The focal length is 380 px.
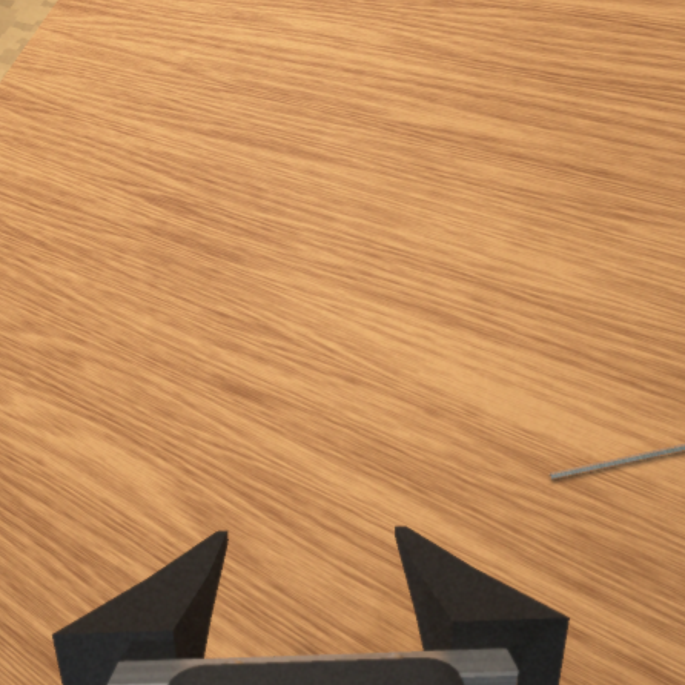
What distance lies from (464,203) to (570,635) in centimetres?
23.5

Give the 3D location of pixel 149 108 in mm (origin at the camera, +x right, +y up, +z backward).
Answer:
(-156, 186, -306)

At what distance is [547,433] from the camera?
0.674ft

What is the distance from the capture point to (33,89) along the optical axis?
0.328 m

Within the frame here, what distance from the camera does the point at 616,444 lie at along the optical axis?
0.660 ft

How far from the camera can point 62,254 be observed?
0.273 m

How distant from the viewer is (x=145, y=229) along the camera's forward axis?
0.890 ft

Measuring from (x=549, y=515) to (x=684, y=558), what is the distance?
0.058 meters

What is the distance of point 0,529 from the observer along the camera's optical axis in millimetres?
216

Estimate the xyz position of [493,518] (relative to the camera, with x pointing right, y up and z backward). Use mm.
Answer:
(76, -90, -195)

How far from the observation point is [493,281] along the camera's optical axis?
233mm

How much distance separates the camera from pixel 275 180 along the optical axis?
0.272 m

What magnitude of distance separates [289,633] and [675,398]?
230 millimetres

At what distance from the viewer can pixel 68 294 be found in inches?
10.31

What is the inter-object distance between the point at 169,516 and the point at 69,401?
10.5 cm

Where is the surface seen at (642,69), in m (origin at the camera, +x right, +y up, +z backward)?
(0.188, 0.171, -0.266)
